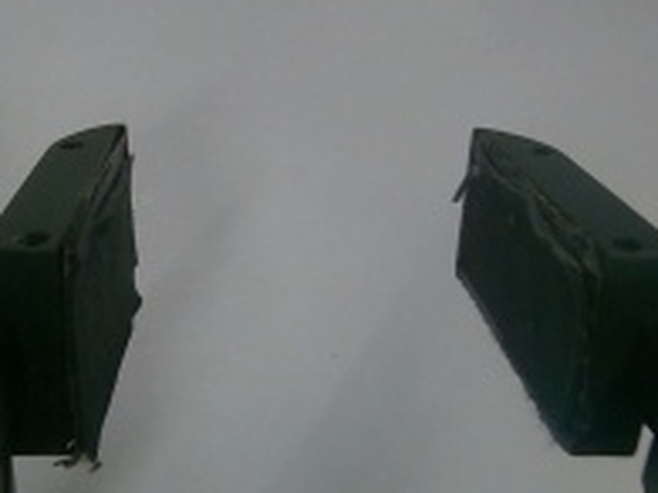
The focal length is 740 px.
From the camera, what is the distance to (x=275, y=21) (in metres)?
0.185

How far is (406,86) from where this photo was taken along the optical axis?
0.640 feet

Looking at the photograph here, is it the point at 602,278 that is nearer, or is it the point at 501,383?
the point at 602,278

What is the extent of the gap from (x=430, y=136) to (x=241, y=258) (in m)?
0.063

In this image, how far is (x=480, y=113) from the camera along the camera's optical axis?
202 millimetres

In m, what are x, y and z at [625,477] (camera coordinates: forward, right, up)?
(0.187, 0.070, -0.055)

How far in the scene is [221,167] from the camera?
0.169 meters

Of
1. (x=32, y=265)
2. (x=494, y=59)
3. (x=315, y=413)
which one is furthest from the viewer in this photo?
(x=494, y=59)

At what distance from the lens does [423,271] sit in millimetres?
181

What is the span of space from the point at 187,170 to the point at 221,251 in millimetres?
20

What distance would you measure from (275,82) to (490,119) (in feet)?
0.202

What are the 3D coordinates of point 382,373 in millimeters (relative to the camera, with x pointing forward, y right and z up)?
(170, 12, -28)

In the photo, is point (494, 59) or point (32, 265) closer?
point (32, 265)

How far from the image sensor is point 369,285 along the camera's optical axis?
0.175 metres

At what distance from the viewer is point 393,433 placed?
0.167 meters

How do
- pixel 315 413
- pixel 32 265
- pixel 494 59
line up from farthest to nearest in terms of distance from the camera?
pixel 494 59 > pixel 315 413 > pixel 32 265

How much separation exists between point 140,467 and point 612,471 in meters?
0.112

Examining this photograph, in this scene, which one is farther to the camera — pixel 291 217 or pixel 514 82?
pixel 514 82

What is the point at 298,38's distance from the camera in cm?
18.7

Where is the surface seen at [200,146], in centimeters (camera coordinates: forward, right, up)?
(16.8, -3.0, 2.3)

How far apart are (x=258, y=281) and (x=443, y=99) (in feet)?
0.244

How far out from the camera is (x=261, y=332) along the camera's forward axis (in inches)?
6.37
